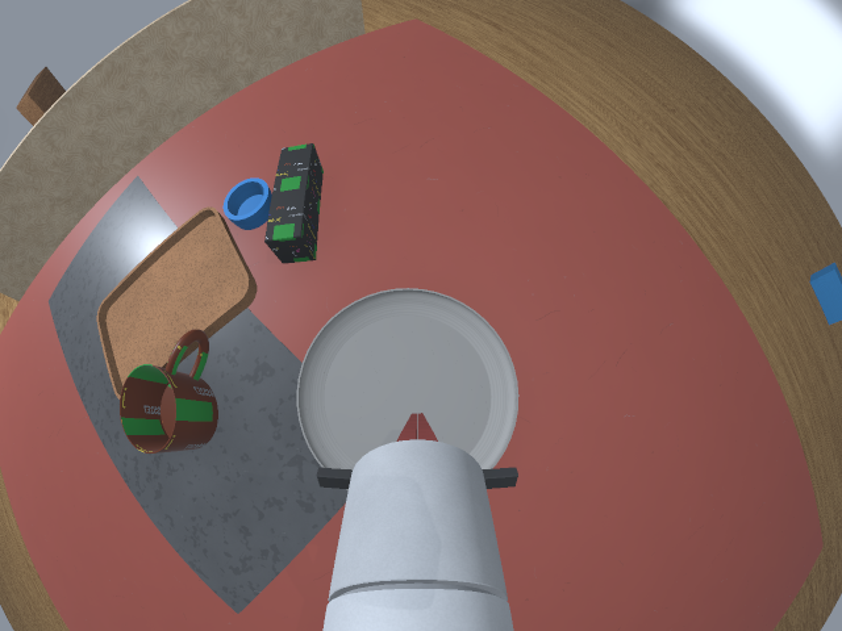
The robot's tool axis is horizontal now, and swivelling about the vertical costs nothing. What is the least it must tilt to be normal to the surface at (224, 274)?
90 deg

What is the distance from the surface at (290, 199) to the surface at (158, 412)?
9.3 inches

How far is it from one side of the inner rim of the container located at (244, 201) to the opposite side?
1.7 inches

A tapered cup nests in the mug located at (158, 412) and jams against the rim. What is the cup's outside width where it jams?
2.7 inches

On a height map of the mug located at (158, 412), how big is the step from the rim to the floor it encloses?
2.2 inches

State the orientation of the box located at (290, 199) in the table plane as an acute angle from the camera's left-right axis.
86 deg

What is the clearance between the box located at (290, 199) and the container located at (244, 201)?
0.6 inches

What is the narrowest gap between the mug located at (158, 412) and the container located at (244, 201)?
4.4 inches

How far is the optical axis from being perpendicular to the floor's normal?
74 deg

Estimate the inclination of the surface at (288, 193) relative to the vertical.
90 deg

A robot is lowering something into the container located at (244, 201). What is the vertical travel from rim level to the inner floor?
0.8 inches

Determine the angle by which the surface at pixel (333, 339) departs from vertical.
71 deg

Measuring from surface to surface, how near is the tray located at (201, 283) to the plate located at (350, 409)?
3.1 inches

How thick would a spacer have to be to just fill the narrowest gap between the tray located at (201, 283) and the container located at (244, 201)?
0.3 inches

